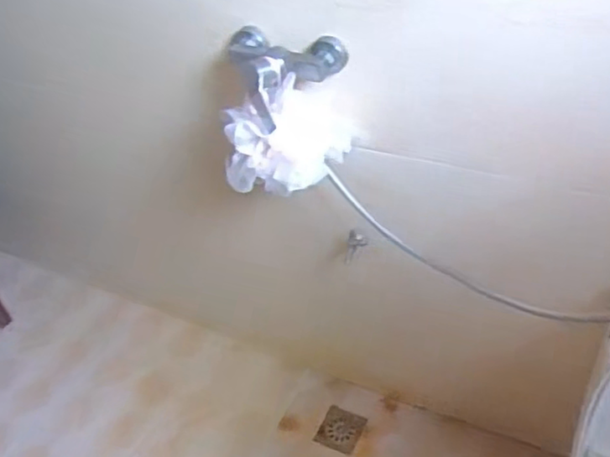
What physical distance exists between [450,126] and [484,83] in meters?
0.092

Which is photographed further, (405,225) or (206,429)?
(206,429)

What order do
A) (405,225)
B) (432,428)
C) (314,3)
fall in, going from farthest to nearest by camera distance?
(432,428), (405,225), (314,3)

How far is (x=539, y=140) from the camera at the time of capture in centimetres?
106.5

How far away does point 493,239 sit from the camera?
3.772ft

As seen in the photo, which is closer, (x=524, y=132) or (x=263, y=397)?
(x=524, y=132)

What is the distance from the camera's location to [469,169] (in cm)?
110.9

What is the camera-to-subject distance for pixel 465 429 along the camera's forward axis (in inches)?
65.50

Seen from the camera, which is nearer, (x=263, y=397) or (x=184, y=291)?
(x=263, y=397)

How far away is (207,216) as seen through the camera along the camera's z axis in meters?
1.942

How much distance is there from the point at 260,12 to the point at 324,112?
0.218 meters

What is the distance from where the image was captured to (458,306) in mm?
1761

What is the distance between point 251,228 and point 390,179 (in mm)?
822

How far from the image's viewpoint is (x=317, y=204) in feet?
5.739

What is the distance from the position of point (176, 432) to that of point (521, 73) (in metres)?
1.333

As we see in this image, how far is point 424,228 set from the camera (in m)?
1.171

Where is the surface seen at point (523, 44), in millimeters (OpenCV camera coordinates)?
(356, -302, 1004)

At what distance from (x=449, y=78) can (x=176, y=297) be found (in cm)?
122.1

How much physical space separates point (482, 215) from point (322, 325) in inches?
30.78

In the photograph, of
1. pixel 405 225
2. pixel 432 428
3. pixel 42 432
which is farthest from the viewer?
pixel 42 432

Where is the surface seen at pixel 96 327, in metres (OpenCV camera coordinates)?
(-0.622, 0.290, 1.994)

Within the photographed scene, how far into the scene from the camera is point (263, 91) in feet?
3.258

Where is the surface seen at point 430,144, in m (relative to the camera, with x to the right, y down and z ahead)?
(0.219, -0.148, 1.099)
